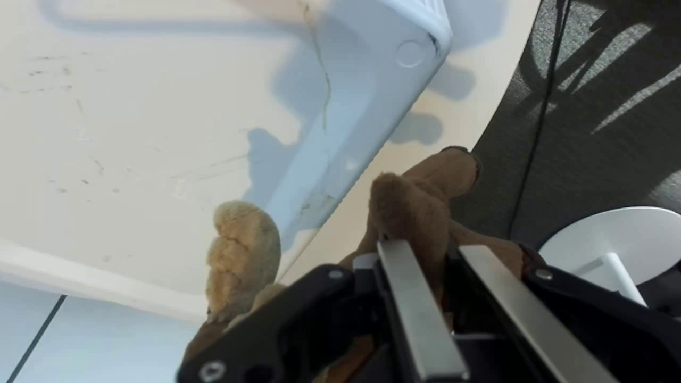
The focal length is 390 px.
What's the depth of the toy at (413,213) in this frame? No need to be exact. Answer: 14 cm
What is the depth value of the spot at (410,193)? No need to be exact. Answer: 14 cm
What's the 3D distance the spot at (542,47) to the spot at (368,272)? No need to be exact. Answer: 117 cm
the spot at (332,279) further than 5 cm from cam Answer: Yes
